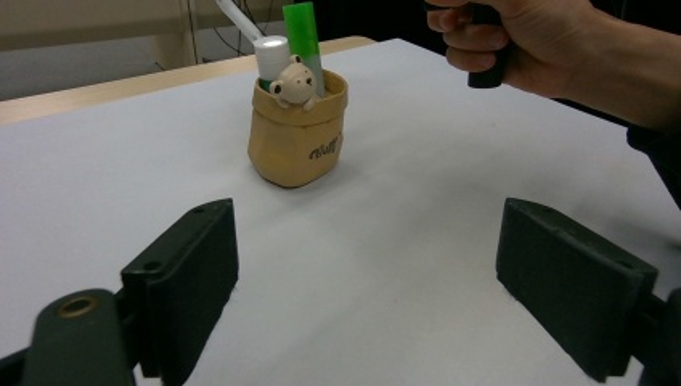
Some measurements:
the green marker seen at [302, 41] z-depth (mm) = 280
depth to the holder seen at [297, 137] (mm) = 268
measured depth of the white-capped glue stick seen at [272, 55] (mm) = 252
